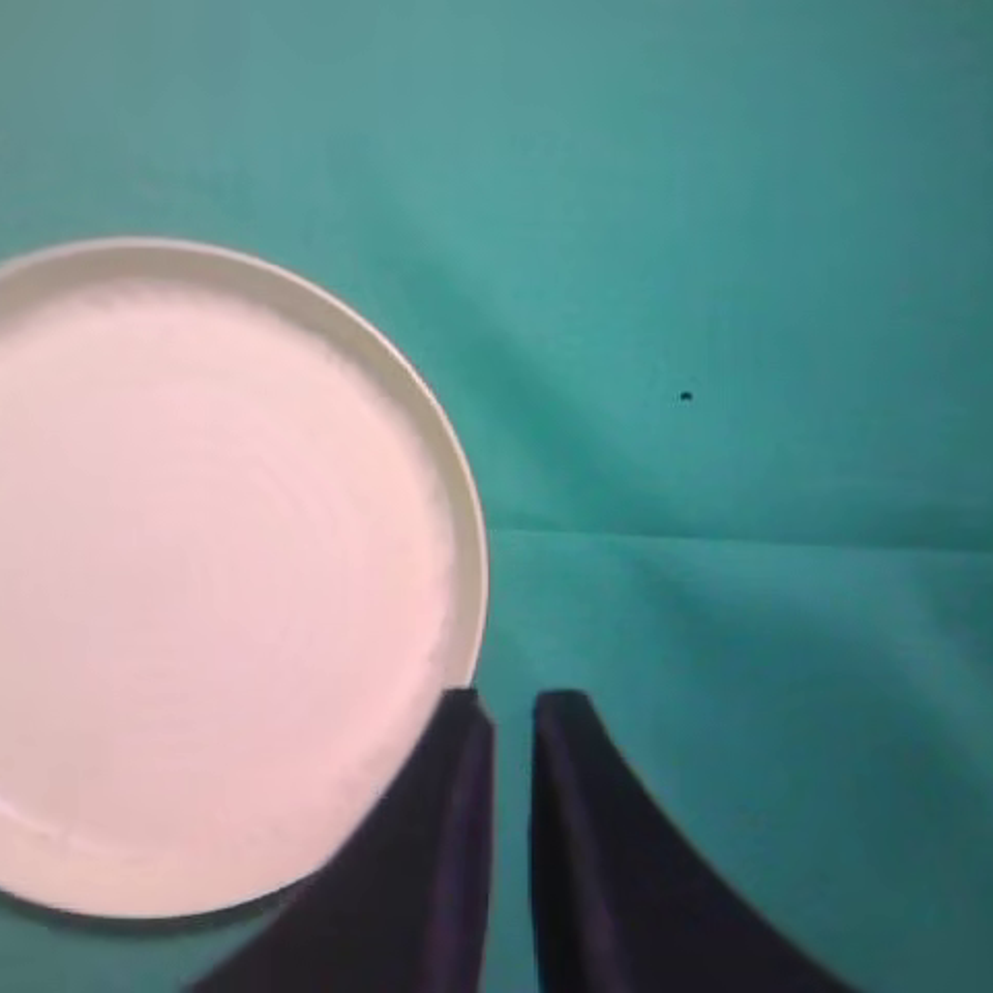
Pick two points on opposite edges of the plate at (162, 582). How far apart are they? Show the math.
Physical span ≈ 19.8 cm
Edge pixels: (168, 241), (168, 917)
Span in the image = 917 - 241 = 676 px
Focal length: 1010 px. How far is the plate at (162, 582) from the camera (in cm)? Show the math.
Distance = focal length * physical span / span in the image = 1010 * 19.8 / 676 = 29.6 cm
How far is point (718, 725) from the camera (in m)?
0.322
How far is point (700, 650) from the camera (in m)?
0.324
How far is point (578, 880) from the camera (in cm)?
7.8
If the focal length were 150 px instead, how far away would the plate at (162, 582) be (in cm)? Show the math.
Distance = focal length * physical span / span in the image = 150 * 19.8 / 676 = 4.4 cm
